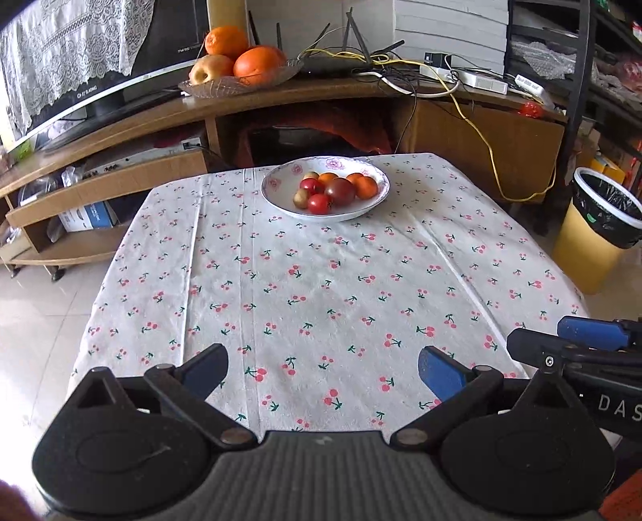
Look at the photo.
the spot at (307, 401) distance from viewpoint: 0.220 meters
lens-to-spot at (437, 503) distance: 0.039 meters
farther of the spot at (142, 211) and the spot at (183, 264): the spot at (142, 211)
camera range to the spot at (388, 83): 0.460 meters
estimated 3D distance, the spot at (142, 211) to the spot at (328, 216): 0.319 meters
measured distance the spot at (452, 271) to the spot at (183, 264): 0.316 meters
